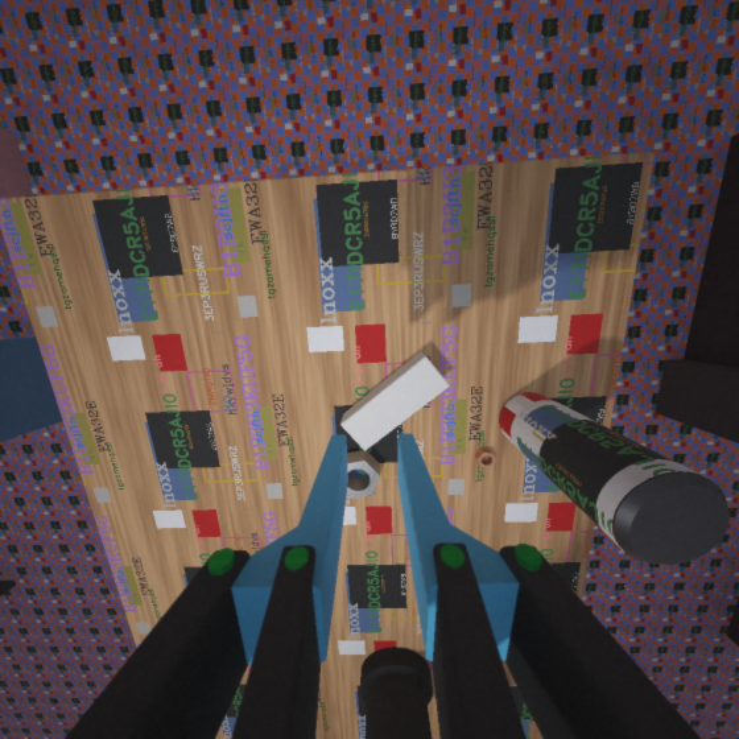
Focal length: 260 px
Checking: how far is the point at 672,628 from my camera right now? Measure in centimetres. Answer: 144.3
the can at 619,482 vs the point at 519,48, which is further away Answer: point at 519,48
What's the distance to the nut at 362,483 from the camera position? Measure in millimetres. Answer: 266
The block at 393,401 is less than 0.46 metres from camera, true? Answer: yes
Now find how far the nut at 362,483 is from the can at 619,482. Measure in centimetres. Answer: 19.9
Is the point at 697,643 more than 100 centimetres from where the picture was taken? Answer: yes
